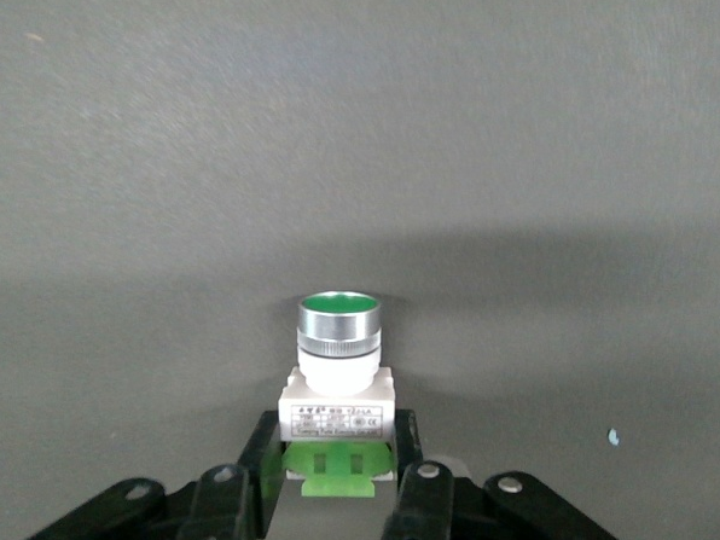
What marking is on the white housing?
It has a rectangular label with small dark printed text and symbols.
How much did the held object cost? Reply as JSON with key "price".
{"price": "can't tell from the photo"}
Of the two, the surface at [663, 430] and the surface at [311, 342], which one is farther back?
That's the surface at [663, 430].
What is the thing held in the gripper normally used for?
Switching an electrical circuit
In this image, is the green button @ [337, 348] over 30 centimeters away from the camera?
No.
